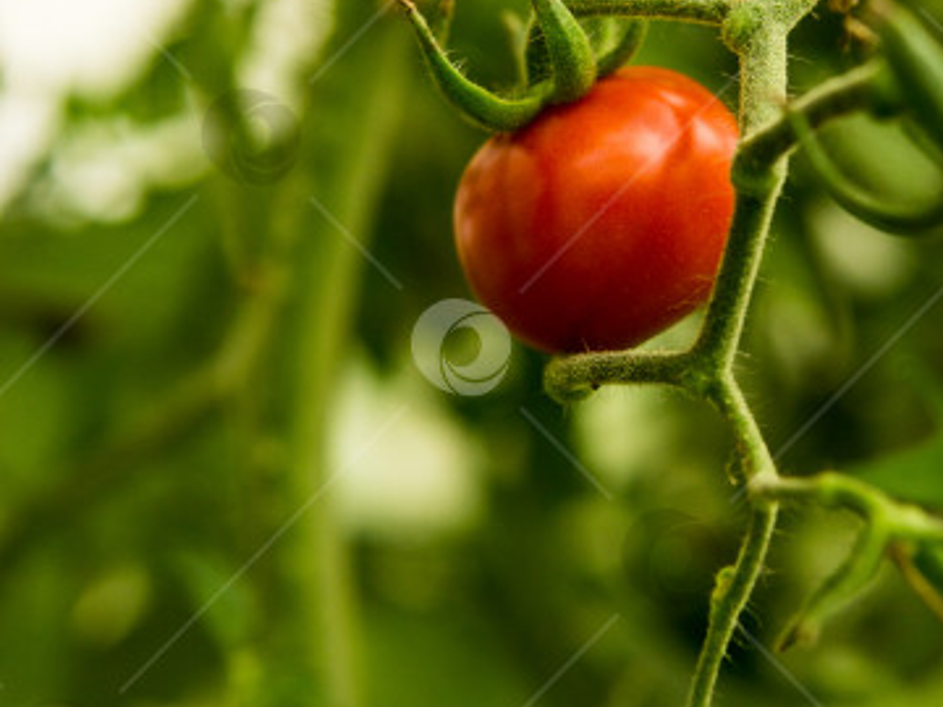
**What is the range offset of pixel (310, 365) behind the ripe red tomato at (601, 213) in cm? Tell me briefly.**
About 12.3 cm further away.

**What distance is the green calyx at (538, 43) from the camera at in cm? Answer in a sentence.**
The camera is 26.9 cm from the green calyx at (538, 43).

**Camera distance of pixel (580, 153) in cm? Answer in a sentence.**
The camera is 26.7 cm from pixel (580, 153).

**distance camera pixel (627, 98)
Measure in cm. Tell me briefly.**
Somewhere near 27.2 cm.

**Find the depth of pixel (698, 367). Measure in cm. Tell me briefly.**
Approximately 24.7 cm.

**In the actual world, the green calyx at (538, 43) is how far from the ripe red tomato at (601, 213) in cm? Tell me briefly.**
1.8 cm

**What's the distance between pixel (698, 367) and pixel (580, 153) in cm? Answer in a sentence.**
It's about 3.0 cm.

